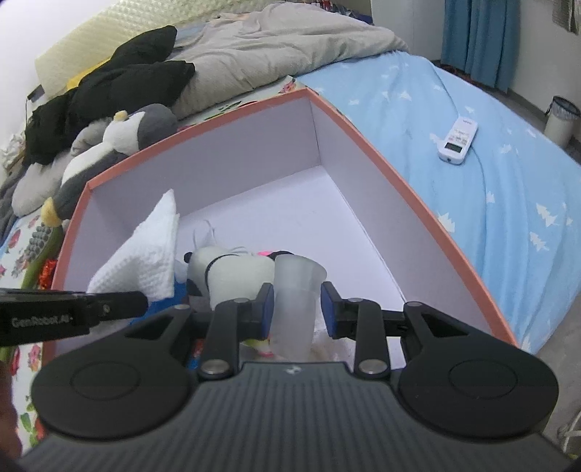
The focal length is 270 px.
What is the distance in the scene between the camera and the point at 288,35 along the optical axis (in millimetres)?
669

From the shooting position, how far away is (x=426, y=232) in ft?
0.50

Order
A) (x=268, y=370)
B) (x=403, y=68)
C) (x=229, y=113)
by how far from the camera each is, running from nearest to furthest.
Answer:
(x=268, y=370), (x=229, y=113), (x=403, y=68)

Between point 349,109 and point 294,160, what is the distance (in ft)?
0.62

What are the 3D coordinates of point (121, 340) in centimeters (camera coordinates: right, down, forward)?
(-5.2, 3.4, 6.4)

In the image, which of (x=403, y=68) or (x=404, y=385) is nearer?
(x=404, y=385)

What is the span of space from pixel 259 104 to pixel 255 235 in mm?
151

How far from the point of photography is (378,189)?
205mm

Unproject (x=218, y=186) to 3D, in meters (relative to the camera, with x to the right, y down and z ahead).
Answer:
(-0.099, -0.053, 0.340)

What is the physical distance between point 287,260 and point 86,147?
637mm

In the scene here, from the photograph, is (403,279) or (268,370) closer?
(268,370)

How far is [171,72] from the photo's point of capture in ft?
1.51

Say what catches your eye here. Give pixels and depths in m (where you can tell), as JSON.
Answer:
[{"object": "box", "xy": [363, 142], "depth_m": 0.198}, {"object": "plush", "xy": [232, 268], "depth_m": 0.190}, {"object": "grey blanket", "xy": [272, 47], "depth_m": 0.607}, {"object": "clear plastic cup", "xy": [294, 286]}, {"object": "white remote", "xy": [457, 139], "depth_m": 0.337}]

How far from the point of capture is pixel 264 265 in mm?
186

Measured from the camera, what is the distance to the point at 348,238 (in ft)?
0.92

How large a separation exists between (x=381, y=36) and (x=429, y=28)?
4.602 ft

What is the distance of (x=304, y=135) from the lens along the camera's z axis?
12.67 inches

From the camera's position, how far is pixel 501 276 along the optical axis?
0.680 feet
